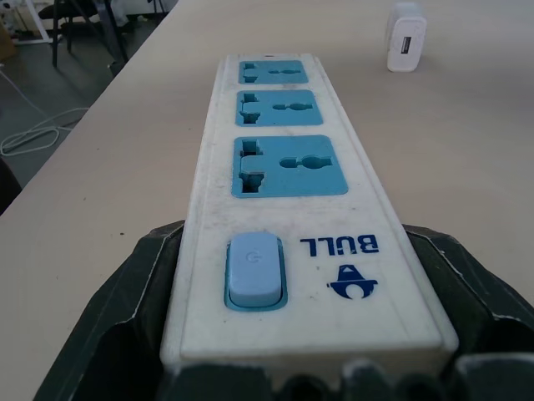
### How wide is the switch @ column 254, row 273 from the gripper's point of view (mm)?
11 mm

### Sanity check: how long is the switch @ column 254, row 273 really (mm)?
16 mm

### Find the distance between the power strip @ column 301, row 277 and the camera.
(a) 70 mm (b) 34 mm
(a)

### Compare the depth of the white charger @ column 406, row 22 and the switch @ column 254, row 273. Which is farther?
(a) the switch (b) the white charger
(b)

